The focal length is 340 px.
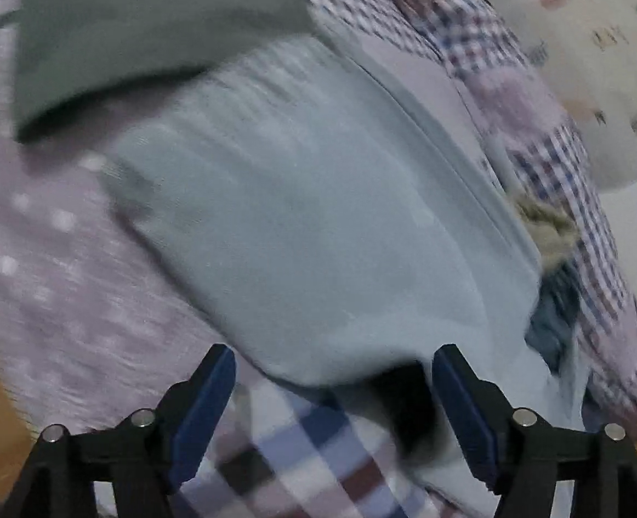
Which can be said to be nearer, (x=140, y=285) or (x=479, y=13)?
(x=140, y=285)

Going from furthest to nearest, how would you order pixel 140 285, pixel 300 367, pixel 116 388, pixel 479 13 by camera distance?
pixel 479 13 > pixel 300 367 > pixel 140 285 > pixel 116 388

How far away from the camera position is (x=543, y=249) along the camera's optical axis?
379 millimetres

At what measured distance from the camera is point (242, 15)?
7.13 inches

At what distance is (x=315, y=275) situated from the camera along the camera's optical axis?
0.566 ft

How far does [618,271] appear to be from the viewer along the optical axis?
2.615 feet

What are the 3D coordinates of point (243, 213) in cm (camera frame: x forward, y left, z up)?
(15.7, 3.5, 2.2)

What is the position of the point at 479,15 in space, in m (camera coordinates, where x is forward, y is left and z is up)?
(0.626, -0.403, 0.626)

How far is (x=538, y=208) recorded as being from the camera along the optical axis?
43.2cm

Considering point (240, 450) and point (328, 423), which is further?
point (328, 423)

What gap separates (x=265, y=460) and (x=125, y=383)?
0.07 metres

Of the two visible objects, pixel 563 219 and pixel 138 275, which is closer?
pixel 138 275

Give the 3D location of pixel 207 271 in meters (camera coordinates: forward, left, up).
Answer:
(0.146, 0.050, -0.005)

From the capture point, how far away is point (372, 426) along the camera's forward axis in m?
0.18

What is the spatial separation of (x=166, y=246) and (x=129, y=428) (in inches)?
3.43

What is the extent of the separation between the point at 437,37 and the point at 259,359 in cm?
86.6

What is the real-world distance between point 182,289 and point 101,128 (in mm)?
89

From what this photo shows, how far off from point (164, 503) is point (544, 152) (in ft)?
3.12

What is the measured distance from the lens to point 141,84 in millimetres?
147

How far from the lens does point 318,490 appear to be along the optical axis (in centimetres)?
15.1

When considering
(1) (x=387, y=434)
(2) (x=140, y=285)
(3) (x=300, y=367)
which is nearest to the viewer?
(2) (x=140, y=285)

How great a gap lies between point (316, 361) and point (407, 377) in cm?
7.8

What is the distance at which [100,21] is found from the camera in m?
0.12
